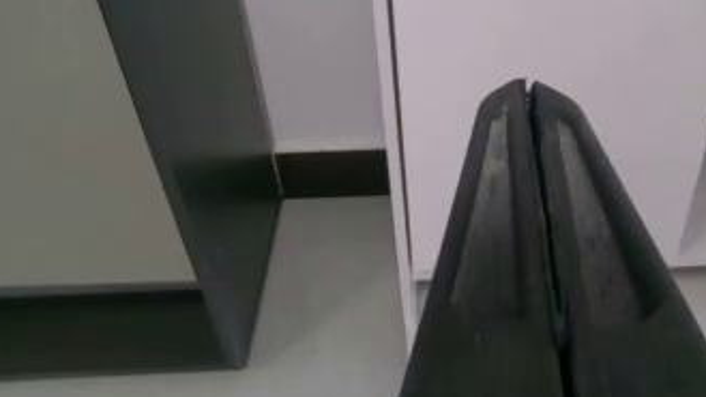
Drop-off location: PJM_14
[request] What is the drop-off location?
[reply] PJM_14
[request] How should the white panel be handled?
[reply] Touch it gently with the jaws closed, so its smooth surface isn't scratched.
[request] From where this photo was taken, how far away is pixel (129, 91)?
[reply] about 20.6 inches
[request] Quick one: depth of pixel (262, 301)?
[reply] about 32.3 inches
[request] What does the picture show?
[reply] A closed dark gripper is in front of a white panel, with a dark-sided piece of furniture to the left and a pale floor with a dark baseboard in the gap between them.
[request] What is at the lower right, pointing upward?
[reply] Dark gripper jaws
[request] How far from the camera would you say the floor located at (325, 320) is?
[reply] about 31.1 inches
[request] which of pixel (5, 196) and pixel (230, 277) does the camera see from farther away
[reply] pixel (230, 277)
